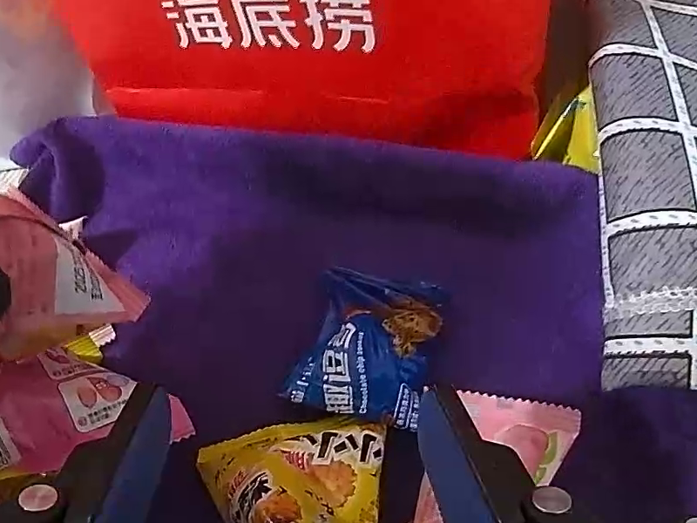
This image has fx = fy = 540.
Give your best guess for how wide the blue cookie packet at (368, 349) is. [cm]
4.2
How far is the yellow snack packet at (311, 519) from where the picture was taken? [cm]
12.9
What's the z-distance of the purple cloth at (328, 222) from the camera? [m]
0.245
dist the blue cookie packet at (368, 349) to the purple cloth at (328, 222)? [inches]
3.0
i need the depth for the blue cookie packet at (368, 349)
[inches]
7.4
